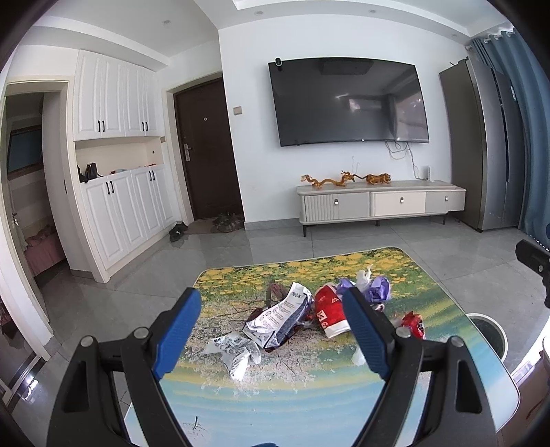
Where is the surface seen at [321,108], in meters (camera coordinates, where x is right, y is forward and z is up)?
(0.452, 1.662, 1.133)

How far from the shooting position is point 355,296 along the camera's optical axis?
9.6cm

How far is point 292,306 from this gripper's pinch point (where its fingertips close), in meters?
0.24

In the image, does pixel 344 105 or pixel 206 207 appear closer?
pixel 344 105

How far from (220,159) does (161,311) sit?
2072 mm

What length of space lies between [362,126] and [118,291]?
2.61 m

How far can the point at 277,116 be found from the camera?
5.713ft

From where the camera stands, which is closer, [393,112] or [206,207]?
[393,112]

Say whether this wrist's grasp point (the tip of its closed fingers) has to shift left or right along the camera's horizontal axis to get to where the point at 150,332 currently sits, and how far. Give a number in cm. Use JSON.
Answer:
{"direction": "left", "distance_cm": 4.8}

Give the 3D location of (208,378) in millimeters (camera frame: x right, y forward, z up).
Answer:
(-100, 260, -228)

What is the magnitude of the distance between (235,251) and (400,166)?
1831 mm

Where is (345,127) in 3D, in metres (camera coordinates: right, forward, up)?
(0.675, 1.702, 0.965)

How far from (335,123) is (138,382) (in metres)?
2.06

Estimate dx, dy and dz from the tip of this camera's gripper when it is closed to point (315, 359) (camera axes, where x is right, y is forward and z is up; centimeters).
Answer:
(6.7, 14.8, -16.3)

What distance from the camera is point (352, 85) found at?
5.029 ft

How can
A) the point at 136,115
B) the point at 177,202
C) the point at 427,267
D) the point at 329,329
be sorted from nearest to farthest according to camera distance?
the point at 329,329 → the point at 427,267 → the point at 136,115 → the point at 177,202

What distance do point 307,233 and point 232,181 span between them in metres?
1.30

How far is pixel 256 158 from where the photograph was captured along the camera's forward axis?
1.98 metres

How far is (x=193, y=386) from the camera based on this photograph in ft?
0.80

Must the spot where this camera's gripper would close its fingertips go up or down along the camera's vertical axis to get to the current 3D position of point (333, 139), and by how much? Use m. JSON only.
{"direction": "up", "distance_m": 0.886}

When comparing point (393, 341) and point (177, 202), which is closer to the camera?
point (393, 341)

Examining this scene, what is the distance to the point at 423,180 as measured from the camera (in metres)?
1.77

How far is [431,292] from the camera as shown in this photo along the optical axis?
344 mm

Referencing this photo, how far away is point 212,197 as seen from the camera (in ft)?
9.25

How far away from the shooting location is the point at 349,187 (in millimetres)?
1744

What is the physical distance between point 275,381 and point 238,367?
6.4cm

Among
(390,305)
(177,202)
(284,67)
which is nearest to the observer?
(390,305)
